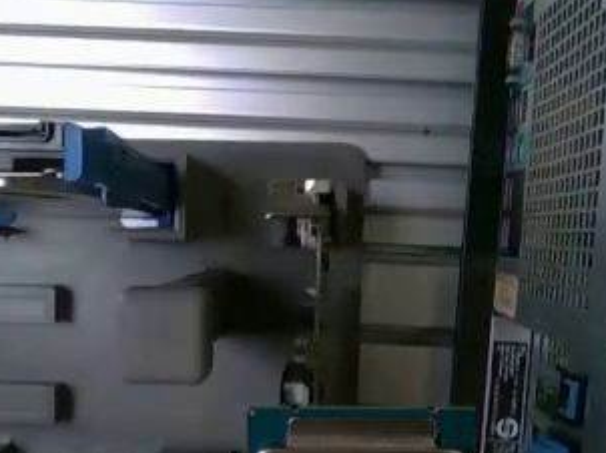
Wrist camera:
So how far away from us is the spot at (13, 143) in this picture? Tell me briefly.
The spot at (13, 143) has a depth from the camera of 23.0 cm.
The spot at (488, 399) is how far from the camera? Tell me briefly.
The camera is separated from the spot at (488, 399) by 36.1 cm.
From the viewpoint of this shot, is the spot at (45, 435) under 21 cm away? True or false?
false
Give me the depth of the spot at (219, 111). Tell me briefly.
The camera sees the spot at (219, 111) at a depth of 38.6 cm.
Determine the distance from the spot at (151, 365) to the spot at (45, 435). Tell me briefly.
The spot at (45, 435) lies at a distance from the spot at (151, 365) of about 17.2 cm.
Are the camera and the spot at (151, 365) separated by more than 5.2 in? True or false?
true
